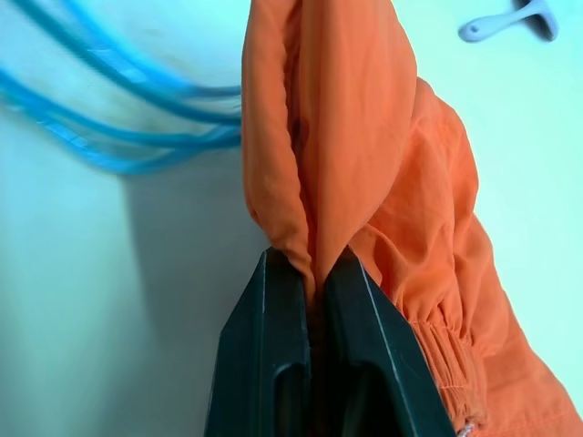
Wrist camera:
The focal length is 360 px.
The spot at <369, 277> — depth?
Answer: 6.9 cm
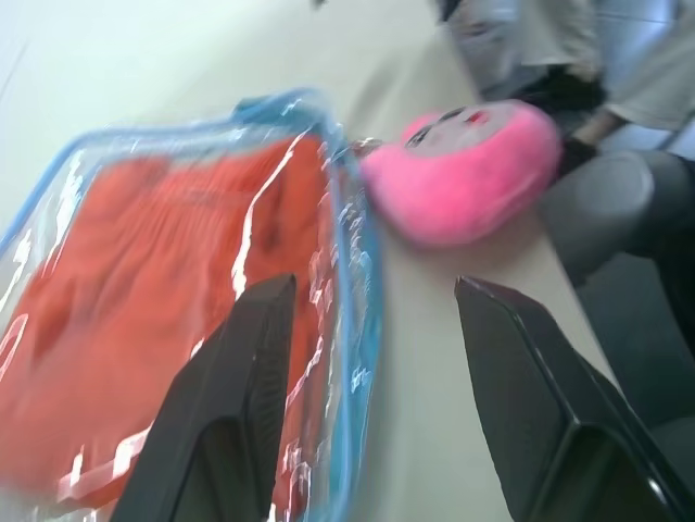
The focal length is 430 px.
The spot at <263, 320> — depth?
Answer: 7.4 cm
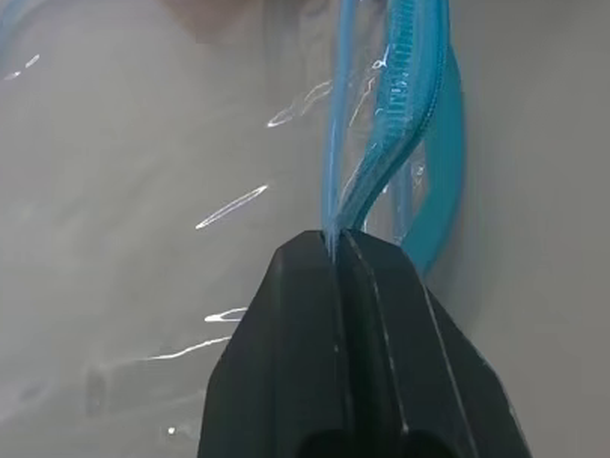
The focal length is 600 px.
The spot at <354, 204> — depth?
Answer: 9.2 cm
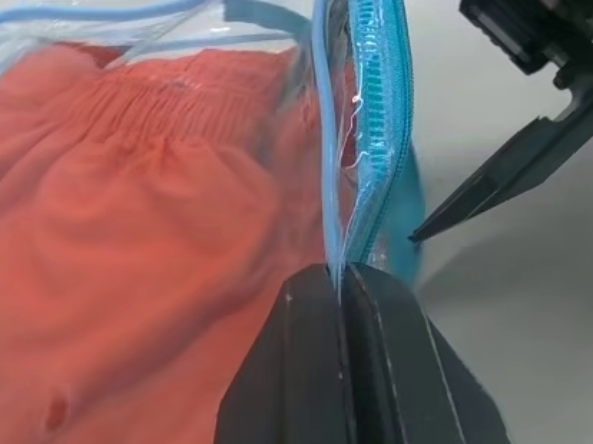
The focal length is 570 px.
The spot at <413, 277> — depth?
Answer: 19.7 cm
